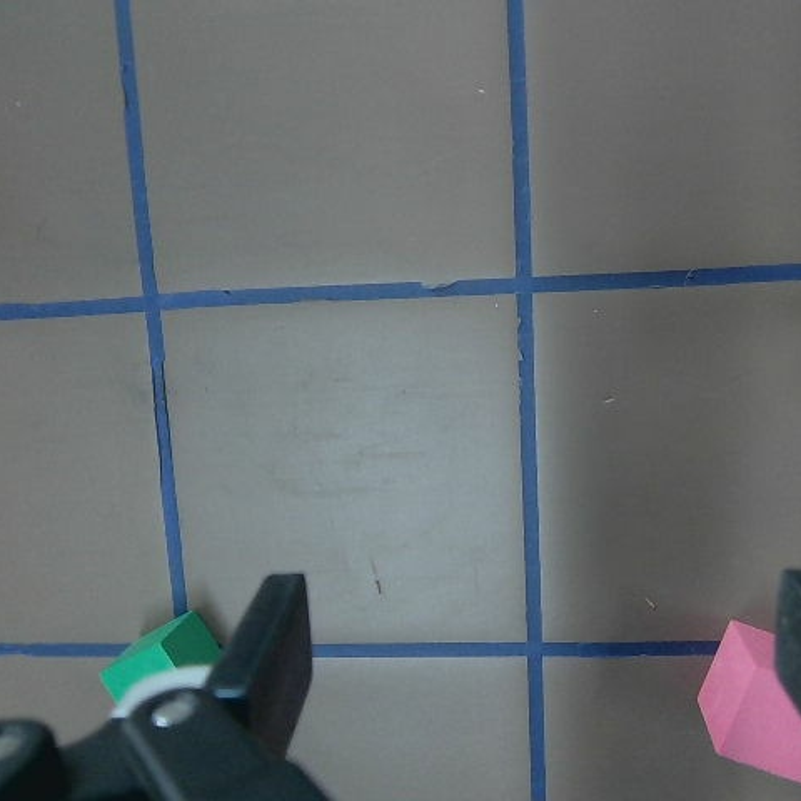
Turning the photo 90 degrees so its left edge becomes the bottom, would the green cube at (x=181, y=643) be above or below the gripper?
below

Going sideways from the right border of the picture to the pink cube at (x=756, y=725), would the path cross the green cube at (x=181, y=643)'s horizontal position?
no

